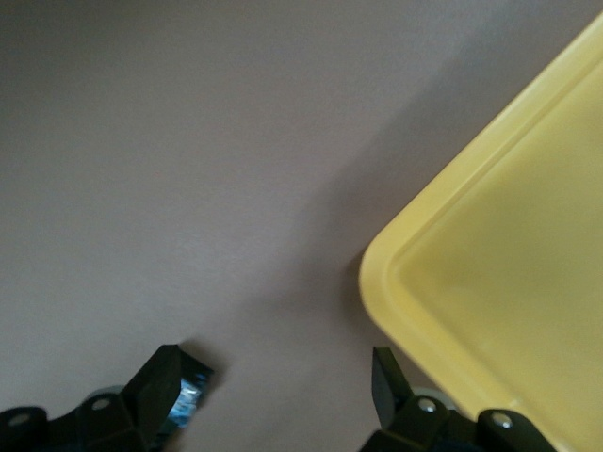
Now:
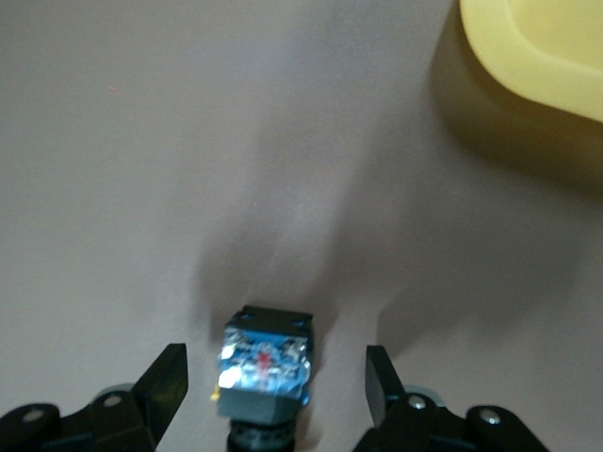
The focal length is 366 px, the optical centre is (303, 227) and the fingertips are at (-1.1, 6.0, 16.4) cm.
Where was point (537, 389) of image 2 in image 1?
out of view
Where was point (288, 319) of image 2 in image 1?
[195, 371]
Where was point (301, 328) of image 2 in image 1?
[201, 380]
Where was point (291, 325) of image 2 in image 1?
[195, 375]
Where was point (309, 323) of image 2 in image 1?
[208, 377]
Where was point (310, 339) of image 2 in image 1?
[203, 390]
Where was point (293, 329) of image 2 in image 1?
[196, 379]
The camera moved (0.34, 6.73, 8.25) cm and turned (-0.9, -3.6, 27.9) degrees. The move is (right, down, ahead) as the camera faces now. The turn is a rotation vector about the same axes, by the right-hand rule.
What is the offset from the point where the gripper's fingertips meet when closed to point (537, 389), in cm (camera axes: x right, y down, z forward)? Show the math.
In image 1: out of view, so can't triangulate
Depth by eye ≈ 15.7 cm
Right of the camera ≈ 10.2 cm
Down from the camera ≈ 7.1 cm
Offset = (right, down, depth) − fingertips = (10.2, 7.1, 15.7) − (-1.1, 6.0, 16.4) = (11.3, 1.1, -0.7) cm
Between the fingers? no
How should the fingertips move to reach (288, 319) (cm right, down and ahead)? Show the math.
In image 1: (195, 371)
Lens distortion: small
With the camera's turn undone = (195, 371) rotated by (0.9, 3.6, -27.9) degrees = (296, 391)
Disparity in y = 391 − 319 = 72 px
Pixels from centre = 391 − 227 = 164 px
Depth = (focal length × move down − pixels from centre × move ahead) / disparity = (366 × 6.73 − 164 × 8.25) / 72 = (2463.18 − 1353) / 72 = 1110.18 / 72 = 15.4 cm
Right of the camera = (x − centre x) × depth / focal length = (288 − 303) × 15.4 / 366 = -0.6 cm
Down from the camera = (y − centre y) × depth / focal length = (319 − 227) × 15.4 / 366 = 3.9 cm
Offset = (right, down, depth) − fingertips = (-0.6, 3.9, 15.4) − (-1.1, 6.0, 16.4) = (0.5, -2.1, -1.0) cm
Between the fingers? no
